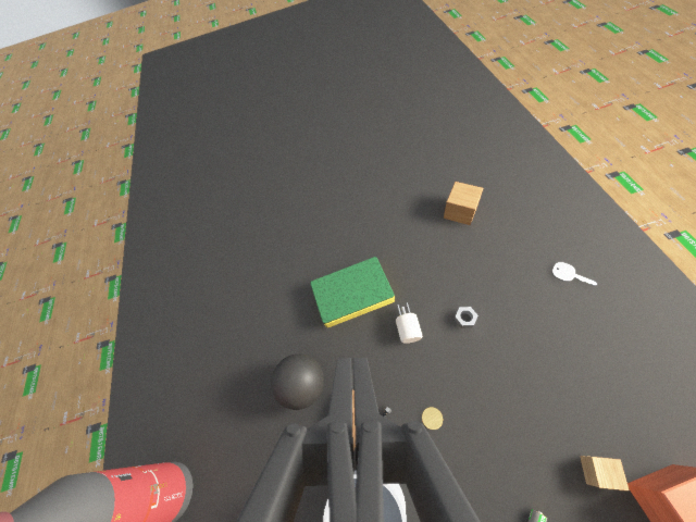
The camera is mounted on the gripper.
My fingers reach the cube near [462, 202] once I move 173 mm to the right, 82 mm up and 341 mm forward.
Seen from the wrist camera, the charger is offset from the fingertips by 78 mm to the right.
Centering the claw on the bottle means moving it 218 mm to the left and 179 mm down.
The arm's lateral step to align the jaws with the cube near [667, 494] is 286 mm to the right.
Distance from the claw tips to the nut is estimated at 321 mm.
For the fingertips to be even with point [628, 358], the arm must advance 211 mm.
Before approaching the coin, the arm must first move 101 mm to the right and 177 mm down.
